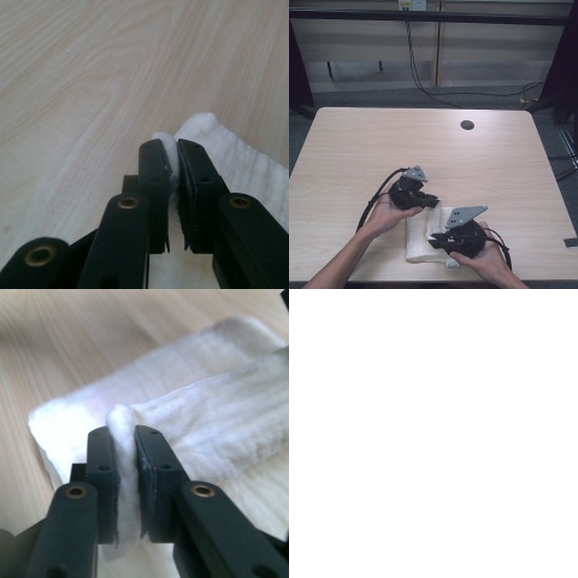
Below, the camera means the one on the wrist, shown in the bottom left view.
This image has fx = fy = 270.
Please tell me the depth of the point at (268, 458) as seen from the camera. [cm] approximately 13.9 centimeters
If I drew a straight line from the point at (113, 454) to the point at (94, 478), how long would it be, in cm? approximately 1.5 centimeters
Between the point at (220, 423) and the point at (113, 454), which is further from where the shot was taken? the point at (220, 423)
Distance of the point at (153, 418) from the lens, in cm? approximately 14.2 centimeters
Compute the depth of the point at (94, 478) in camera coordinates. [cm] approximately 7.7 centimeters
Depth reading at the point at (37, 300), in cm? approximately 22.9 centimeters
